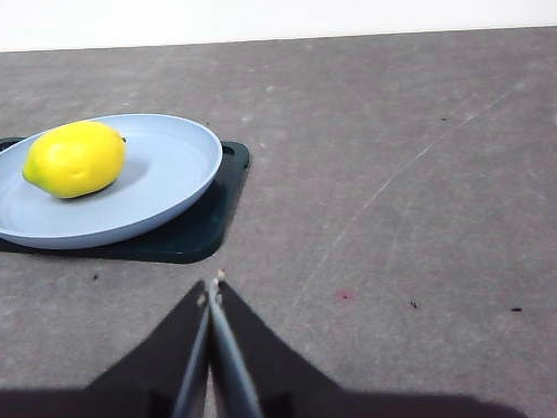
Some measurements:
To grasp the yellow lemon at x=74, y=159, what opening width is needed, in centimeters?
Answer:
7.0
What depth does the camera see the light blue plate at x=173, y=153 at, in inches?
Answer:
17.1
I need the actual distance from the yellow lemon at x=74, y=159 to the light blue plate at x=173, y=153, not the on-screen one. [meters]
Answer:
0.099
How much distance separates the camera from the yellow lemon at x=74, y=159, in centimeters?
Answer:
36.2
